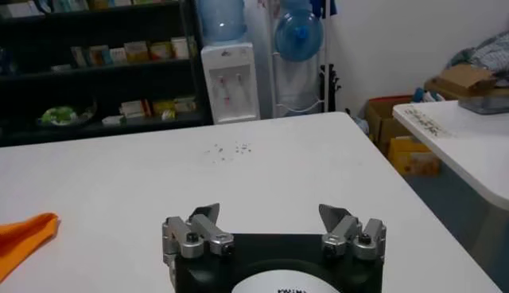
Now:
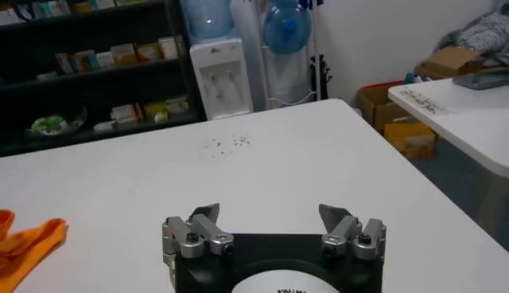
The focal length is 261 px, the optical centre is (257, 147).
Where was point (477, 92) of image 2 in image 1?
[483, 117]
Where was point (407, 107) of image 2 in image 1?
[410, 127]
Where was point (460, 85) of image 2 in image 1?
[466, 109]
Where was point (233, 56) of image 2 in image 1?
[243, 60]
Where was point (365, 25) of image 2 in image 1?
[377, 38]
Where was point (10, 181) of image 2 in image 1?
[17, 171]
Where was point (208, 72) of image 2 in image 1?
[218, 75]
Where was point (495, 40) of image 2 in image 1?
[508, 60]
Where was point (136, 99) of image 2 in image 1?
[145, 96]
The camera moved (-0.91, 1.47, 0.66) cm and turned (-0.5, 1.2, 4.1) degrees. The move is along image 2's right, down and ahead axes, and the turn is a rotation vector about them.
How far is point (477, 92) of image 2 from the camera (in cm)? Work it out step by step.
Same point in image 1: (483, 117)
Lens distortion: small
Corrected for the turn = (483, 117) rotated by (0.5, -1.2, -4.1) degrees = (471, 100)
Shift in y = 100 − 92 = 8 px, too small to triangulate
Depth ≈ 53.3 cm
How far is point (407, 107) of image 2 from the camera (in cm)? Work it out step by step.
Same point in image 1: (410, 127)
Lens distortion: small
Corrected for the turn = (410, 127) rotated by (0.5, -1.2, -4.1) degrees = (401, 114)
Shift in y = 114 − 107 = 7 px, too small to triangulate
Depth ≈ 53.9 cm
